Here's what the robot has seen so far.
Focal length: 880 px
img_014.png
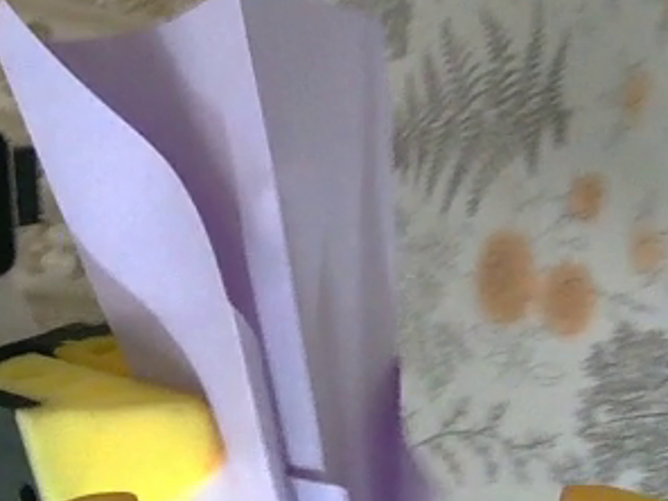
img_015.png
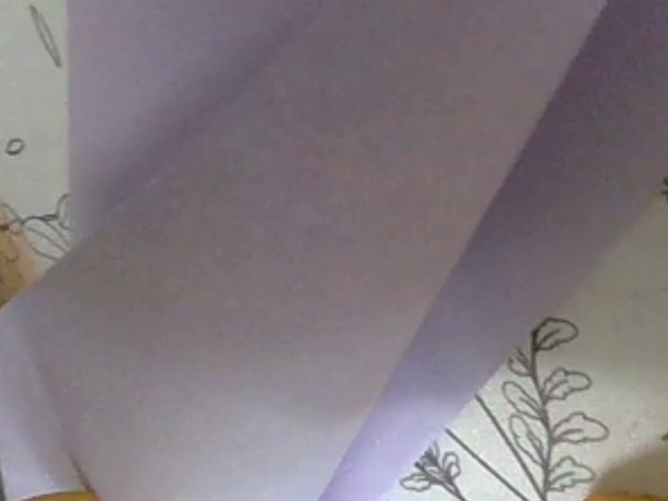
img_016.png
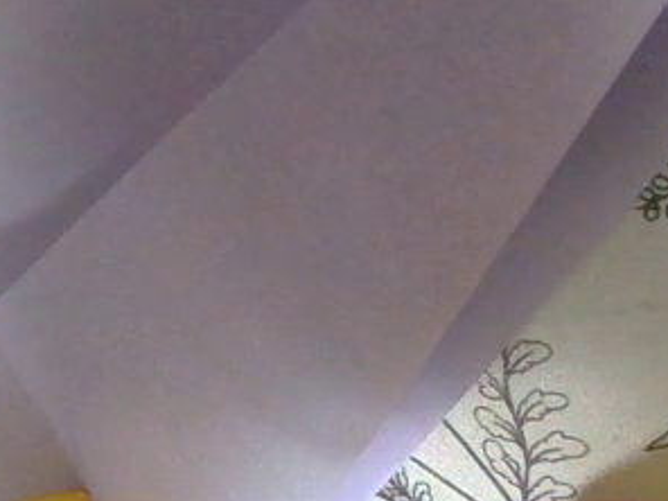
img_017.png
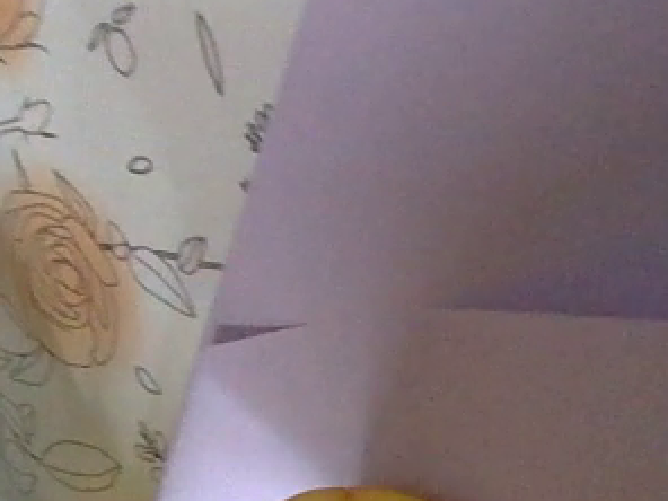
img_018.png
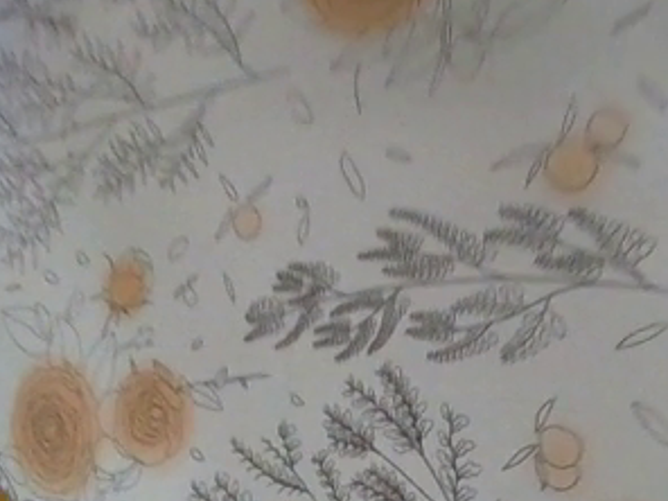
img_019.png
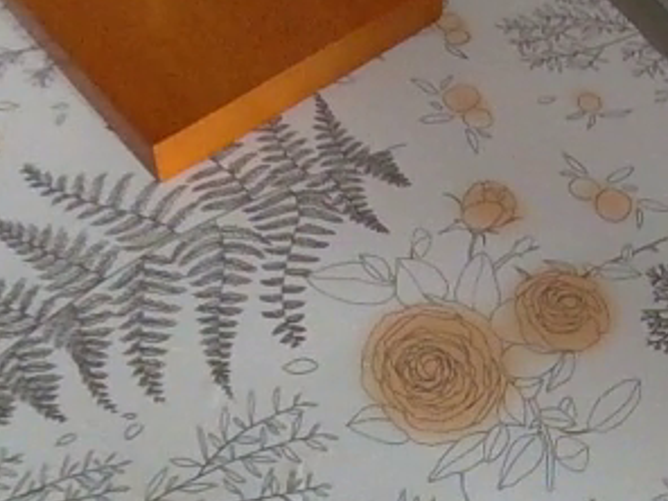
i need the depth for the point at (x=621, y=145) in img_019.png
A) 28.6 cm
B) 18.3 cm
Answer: A)
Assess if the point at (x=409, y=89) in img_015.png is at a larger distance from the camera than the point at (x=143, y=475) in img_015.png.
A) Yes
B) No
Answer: B)
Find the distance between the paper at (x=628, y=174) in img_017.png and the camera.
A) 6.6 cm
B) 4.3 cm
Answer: A)
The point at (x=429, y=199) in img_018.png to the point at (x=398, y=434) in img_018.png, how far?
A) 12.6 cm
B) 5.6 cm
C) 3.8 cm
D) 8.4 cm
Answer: B)
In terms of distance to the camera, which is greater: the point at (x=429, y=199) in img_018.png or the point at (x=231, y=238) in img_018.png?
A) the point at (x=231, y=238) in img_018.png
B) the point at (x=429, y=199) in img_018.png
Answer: A)
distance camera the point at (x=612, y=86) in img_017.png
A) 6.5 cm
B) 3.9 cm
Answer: A)
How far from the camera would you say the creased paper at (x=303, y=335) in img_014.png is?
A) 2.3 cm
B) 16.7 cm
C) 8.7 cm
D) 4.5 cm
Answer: B)
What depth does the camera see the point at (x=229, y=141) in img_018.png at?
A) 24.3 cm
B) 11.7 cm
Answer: A)
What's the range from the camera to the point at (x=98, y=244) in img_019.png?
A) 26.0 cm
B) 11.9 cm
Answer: A)
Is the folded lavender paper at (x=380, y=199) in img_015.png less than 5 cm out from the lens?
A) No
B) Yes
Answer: A)
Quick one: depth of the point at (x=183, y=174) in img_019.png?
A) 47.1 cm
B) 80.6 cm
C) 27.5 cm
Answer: C)
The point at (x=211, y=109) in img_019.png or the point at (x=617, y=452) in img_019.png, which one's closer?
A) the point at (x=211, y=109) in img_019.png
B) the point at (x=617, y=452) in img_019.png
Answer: B)
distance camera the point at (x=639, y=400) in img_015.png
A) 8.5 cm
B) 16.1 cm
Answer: A)
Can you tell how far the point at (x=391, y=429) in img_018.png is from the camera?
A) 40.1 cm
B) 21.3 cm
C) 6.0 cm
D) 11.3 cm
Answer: B)
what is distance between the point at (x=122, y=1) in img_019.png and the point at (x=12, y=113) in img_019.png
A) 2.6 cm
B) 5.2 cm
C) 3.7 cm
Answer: B)
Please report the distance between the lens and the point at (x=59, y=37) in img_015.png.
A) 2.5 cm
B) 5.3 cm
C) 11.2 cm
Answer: C)
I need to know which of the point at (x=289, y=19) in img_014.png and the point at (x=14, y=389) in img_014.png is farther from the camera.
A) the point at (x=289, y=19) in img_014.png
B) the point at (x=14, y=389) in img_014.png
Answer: B)
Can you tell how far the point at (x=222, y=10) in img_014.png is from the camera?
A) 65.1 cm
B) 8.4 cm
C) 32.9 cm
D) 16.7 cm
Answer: D)
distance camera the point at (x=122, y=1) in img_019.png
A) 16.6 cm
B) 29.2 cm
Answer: B)
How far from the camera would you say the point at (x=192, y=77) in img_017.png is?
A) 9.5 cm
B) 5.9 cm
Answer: A)
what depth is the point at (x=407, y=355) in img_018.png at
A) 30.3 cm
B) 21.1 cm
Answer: B)
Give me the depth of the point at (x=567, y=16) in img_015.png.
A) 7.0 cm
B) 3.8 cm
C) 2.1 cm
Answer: A)
